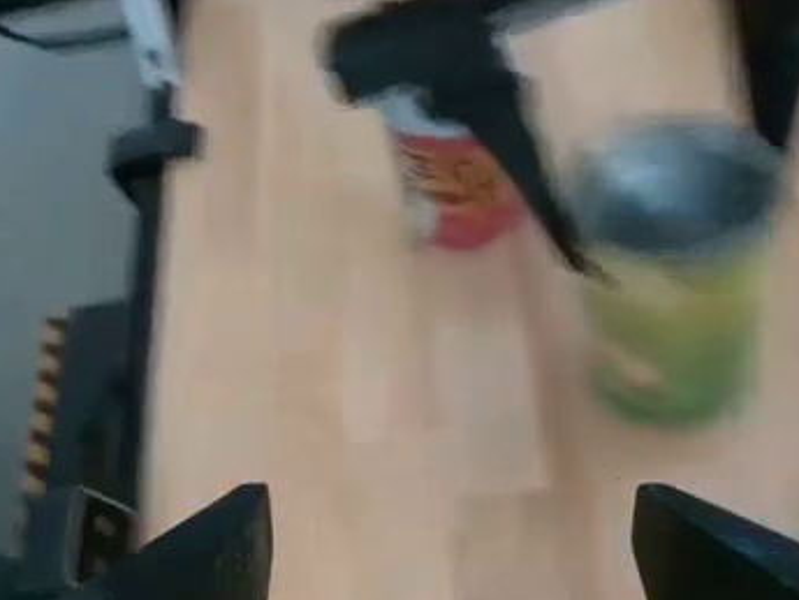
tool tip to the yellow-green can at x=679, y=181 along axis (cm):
16
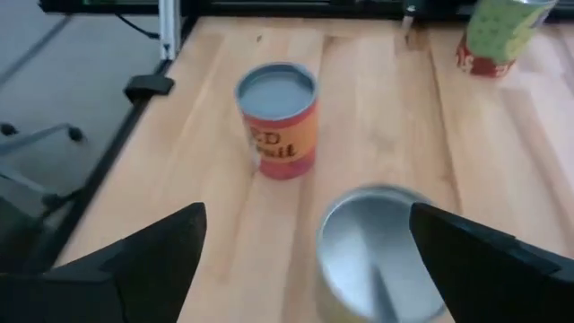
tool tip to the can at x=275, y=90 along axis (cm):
14
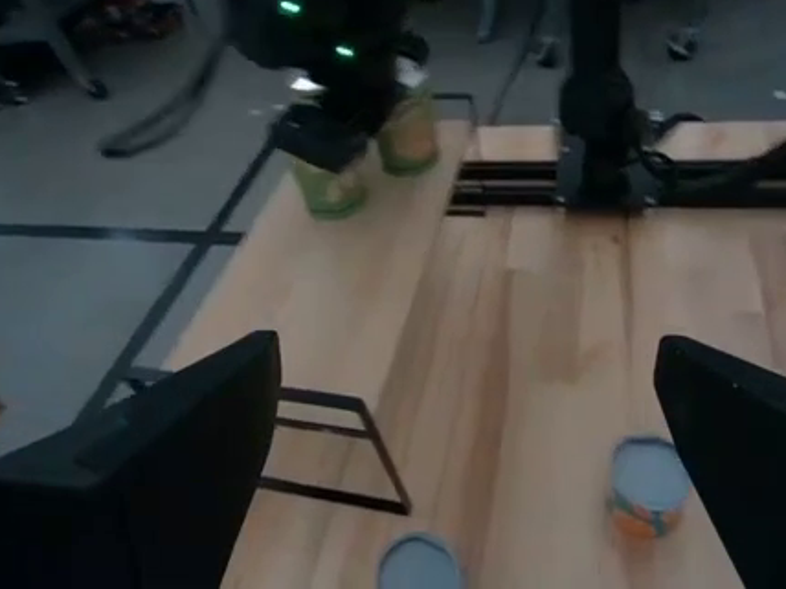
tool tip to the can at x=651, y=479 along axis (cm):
28
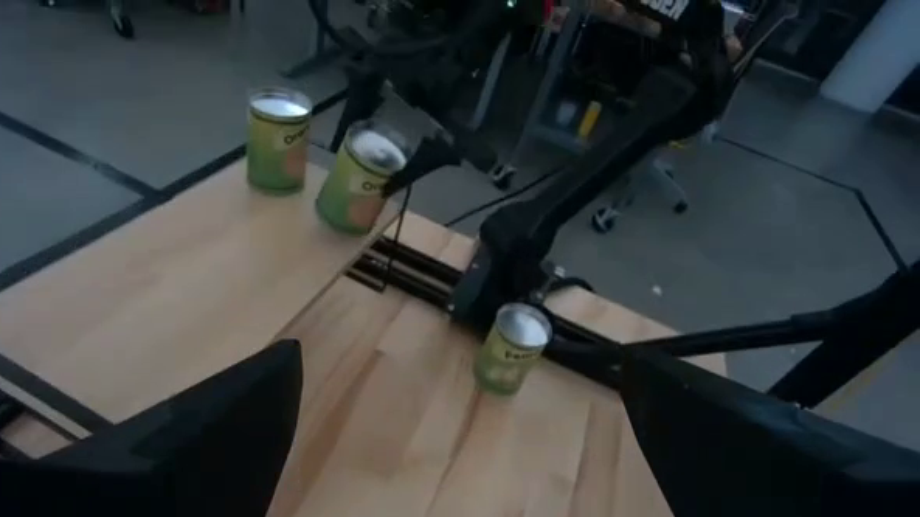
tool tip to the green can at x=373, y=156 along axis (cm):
39
